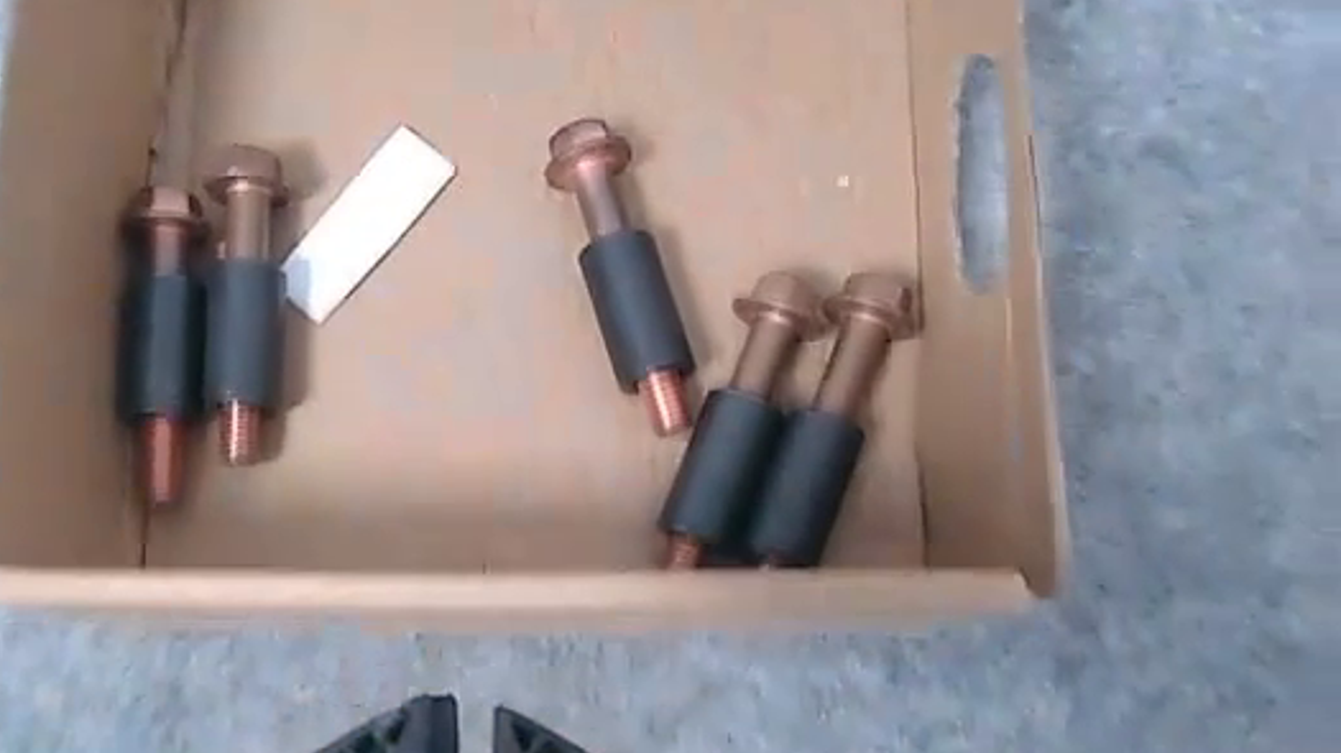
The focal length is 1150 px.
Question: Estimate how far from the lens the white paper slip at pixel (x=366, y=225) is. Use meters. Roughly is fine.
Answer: It's about 0.28 m away.

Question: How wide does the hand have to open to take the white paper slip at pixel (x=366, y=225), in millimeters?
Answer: 19 mm, roughly.

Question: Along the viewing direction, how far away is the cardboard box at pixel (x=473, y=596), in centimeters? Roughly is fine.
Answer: Maybe 20 cm.

